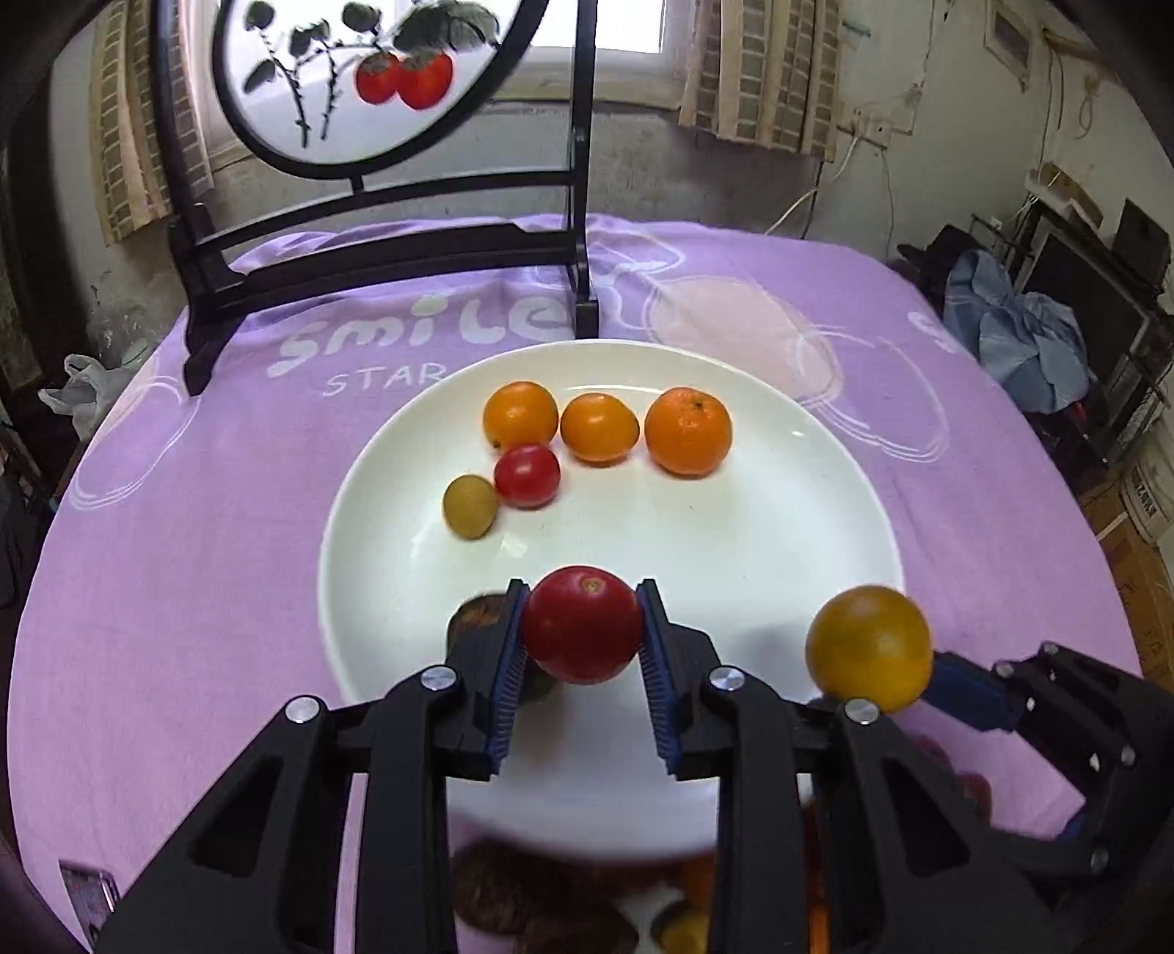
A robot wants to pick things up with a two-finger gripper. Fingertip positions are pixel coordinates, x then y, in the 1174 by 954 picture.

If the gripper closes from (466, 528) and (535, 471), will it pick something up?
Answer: No

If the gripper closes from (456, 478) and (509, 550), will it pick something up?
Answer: Yes

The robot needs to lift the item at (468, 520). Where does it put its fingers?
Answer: [[481, 467], [525, 534]]

